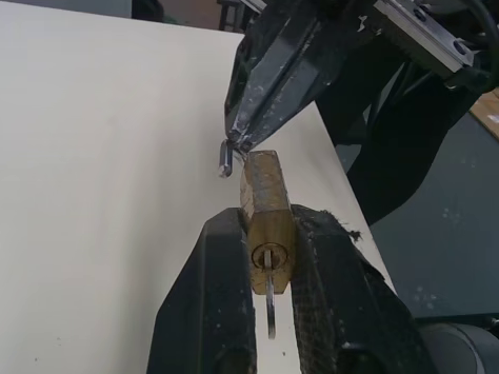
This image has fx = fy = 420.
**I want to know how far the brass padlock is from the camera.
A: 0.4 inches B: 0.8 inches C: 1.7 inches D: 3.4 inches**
D: 3.4 inches

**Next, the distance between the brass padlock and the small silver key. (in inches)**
0.8 inches

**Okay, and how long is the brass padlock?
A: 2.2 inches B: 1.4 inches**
B: 1.4 inches

